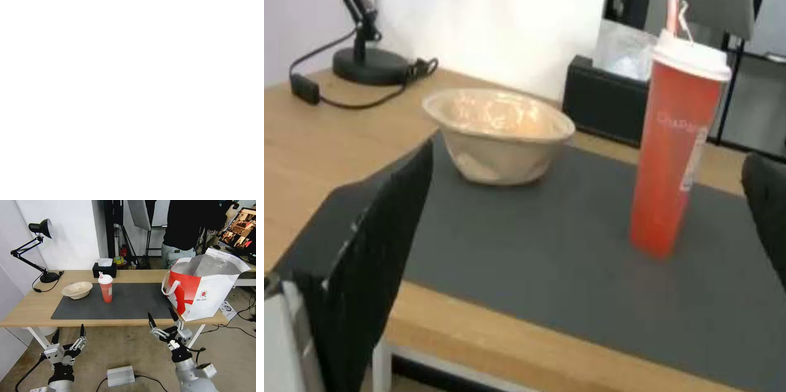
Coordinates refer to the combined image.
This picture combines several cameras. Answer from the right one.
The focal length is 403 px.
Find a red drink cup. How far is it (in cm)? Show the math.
Position in the image: (673, 149)
Opposite edges: (644, 119), (706, 137)
Size in pixels = √((706 - 644)² + (137 - 119)²) = 65 px
Actual size ≈ 6.8 cm
Depth = focal length × actual size / size in pixels = 403 × 6.8 / 65 = 42.2 cm
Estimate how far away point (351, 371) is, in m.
0.09
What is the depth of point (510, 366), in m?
0.33
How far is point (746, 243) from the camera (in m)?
0.55
